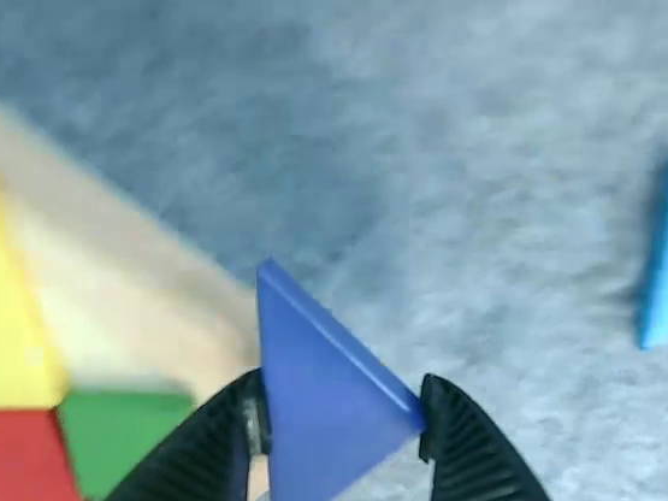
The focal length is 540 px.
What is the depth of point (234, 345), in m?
0.14
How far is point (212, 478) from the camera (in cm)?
9.1
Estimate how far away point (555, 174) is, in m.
0.12
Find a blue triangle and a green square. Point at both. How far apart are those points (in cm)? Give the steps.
Blue triangle: pixel (341, 410), depth ≈ 11.1 cm
Green square: pixel (111, 428), depth ≈ 14.8 cm
Offset in the image plane ≈ 6.4 cm
Depth offset = 14.8 - 11.1 = 3.7 cm
Total distance = sqrt(offset in the image plane^2 + depth offset^2) = sqrt(6.4^2 + 3.7^2) = 7.4 cm
